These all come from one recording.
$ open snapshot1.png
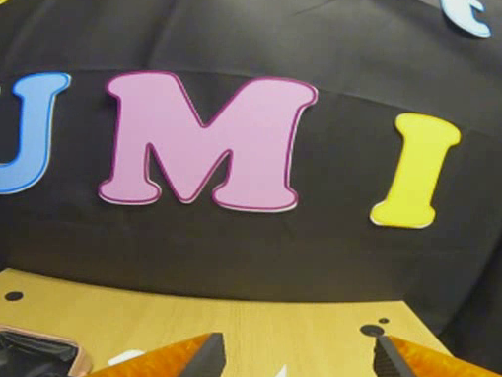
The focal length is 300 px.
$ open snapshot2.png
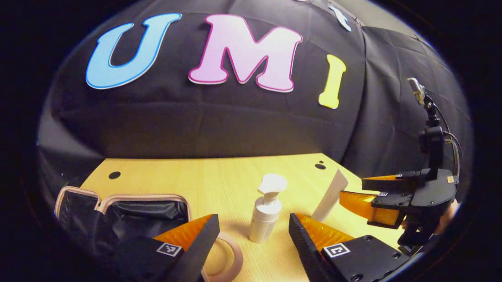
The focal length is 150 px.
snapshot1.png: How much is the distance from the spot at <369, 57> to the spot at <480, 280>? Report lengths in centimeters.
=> 76.3
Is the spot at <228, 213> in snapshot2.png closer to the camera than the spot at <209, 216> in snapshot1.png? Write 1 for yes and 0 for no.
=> 1
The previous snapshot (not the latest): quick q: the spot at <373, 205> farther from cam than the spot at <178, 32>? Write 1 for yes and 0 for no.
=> 1
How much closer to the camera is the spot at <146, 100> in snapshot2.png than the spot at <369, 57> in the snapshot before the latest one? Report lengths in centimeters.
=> 13.7
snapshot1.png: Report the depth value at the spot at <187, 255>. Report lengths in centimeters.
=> 58.3
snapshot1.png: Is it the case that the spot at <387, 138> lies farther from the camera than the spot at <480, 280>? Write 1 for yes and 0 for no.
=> 0
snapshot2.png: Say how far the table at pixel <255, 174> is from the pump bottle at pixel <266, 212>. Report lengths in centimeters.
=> 31.6
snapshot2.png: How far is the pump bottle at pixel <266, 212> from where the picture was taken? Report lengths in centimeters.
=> 18.9
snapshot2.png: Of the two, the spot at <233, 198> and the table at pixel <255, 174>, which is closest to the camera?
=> spot at <233, 198>
